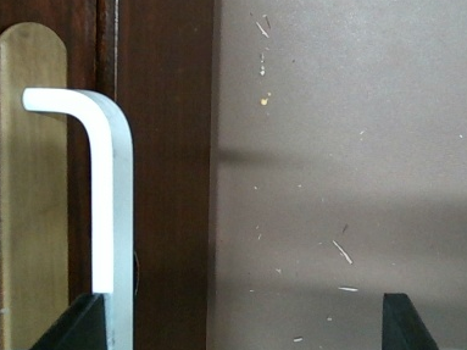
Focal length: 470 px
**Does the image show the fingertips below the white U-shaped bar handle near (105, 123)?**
Yes.

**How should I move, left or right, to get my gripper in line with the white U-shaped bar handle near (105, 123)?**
Left.

